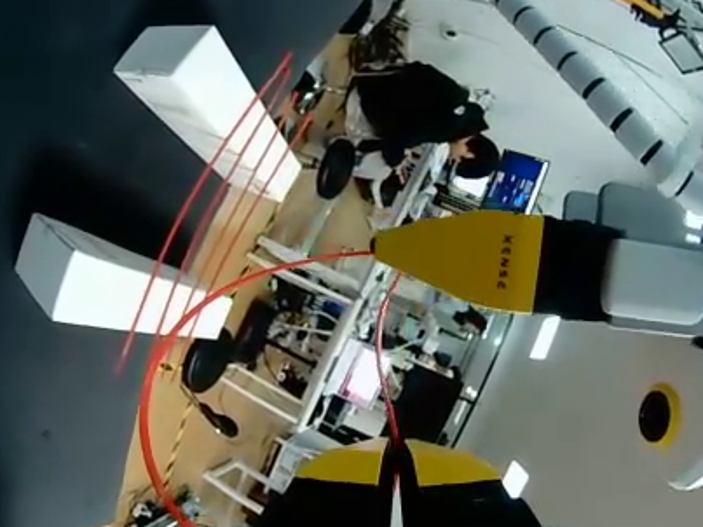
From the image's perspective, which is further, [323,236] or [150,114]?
[323,236]

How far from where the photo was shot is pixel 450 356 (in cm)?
609.0

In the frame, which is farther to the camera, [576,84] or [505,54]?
[505,54]

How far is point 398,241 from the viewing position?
10.7cm

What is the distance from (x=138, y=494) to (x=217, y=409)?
92.3 centimetres

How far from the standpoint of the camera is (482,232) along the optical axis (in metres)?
0.09

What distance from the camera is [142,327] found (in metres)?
0.34

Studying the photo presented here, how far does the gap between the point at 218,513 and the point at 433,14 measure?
501.2 cm

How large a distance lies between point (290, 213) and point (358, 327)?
0.95 meters

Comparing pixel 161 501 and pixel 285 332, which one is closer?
pixel 161 501

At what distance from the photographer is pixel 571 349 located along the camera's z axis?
10.871 ft

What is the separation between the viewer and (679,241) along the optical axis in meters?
0.07

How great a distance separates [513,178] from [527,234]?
2.59m

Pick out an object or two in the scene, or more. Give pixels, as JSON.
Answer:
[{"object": "thin red tape", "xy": [150, 374]}]

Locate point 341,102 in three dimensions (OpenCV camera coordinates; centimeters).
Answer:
(-9.4, -110.1, 235.0)

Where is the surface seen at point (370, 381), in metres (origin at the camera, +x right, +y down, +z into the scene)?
(0.107, 0.712, 2.151)

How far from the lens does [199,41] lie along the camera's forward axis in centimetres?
25.4

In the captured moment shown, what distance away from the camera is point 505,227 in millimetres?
89
